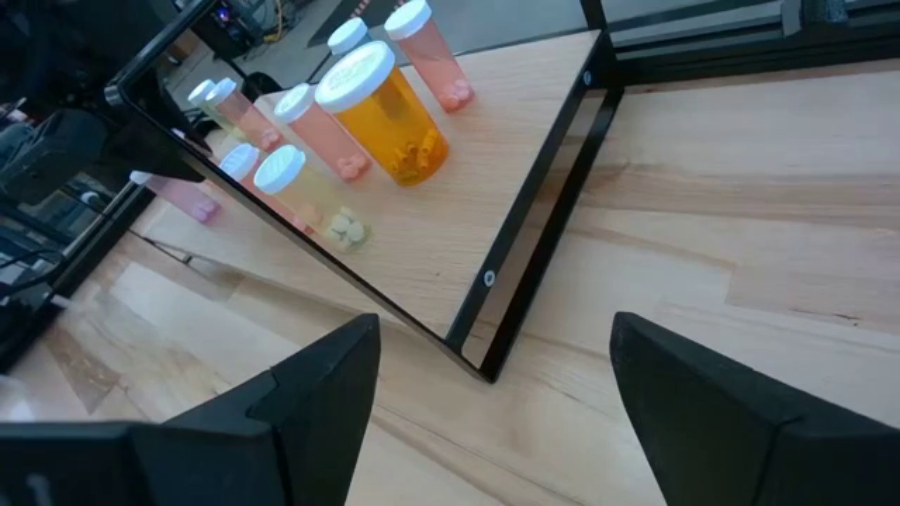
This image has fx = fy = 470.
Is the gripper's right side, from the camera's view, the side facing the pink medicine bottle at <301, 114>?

no

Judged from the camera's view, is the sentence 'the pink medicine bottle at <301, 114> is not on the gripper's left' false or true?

false

